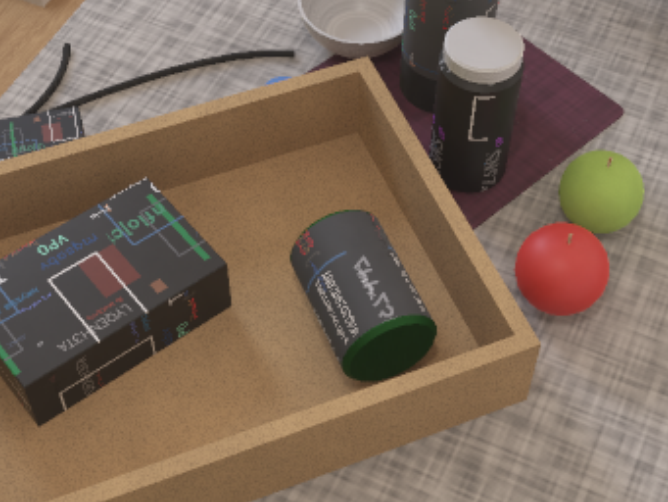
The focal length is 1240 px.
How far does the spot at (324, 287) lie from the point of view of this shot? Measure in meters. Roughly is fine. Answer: Approx. 0.89 m.
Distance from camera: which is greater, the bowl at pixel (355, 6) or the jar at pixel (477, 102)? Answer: The bowl.
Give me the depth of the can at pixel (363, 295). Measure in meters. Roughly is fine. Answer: Approx. 0.87 m.
